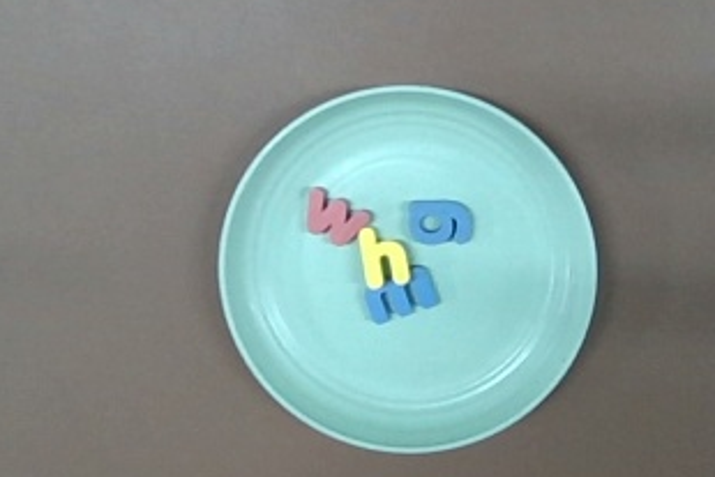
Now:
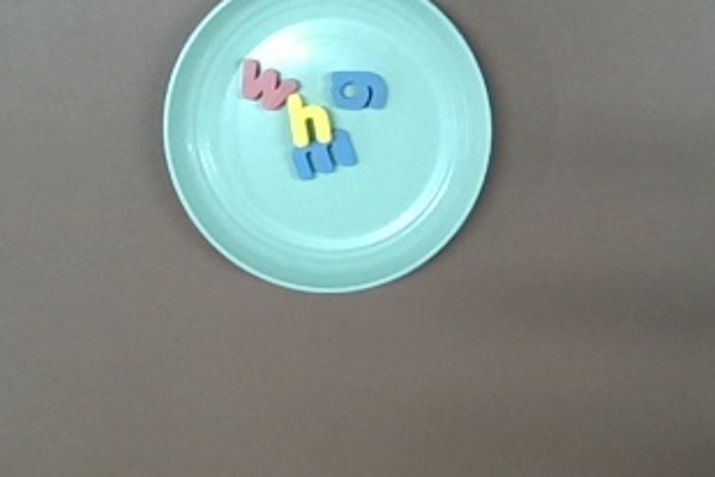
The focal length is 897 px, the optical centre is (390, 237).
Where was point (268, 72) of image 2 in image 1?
[337, 202]
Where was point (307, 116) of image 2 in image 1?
[382, 253]
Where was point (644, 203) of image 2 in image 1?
out of view
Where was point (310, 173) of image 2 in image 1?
[385, 316]
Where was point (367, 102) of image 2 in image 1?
[451, 235]
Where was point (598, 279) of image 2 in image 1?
out of view
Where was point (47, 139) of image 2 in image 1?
[90, 273]
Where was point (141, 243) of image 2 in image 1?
[194, 388]
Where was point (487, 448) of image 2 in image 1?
out of view
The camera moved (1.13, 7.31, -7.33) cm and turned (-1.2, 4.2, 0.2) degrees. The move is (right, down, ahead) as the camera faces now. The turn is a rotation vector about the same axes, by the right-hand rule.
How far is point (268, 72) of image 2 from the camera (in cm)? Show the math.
Same point in image 1: (337, 202)
Lens distortion: small
Corrected for the turn = (337, 202) rotated by (1.2, -4.2, -0.2) degrees = (270, 183)
Disparity in y = 183 - 72 = 111 px
Pixels from centre = 183 - 237 = -54 px
Depth = (focal length * move down - pixels from centre * move ahead) / disparity = (897 * 7.31 - (-54) * (-7.33)) / 111 = (6557.07 - 395.82) / 111 = 6161.25 / 111 = 55.5 cm
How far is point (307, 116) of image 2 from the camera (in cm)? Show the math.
Same point in image 1: (382, 253)
Lens distortion: small
Corrected for the turn = (382, 253) rotated by (1.2, -4.2, -0.2) degrees = (316, 234)
Disparity in y = 234 - 116 = 118 px
Pixels from centre = 234 - 237 = -3 px
Depth = (focal length * move down - pixels from centre * move ahead) / disparity = (897 * 7.31 - (-3) * (-7.33)) / 118 = (6557.07 - 21.99) / 118 = 6535.08 / 118 = 55.4 cm
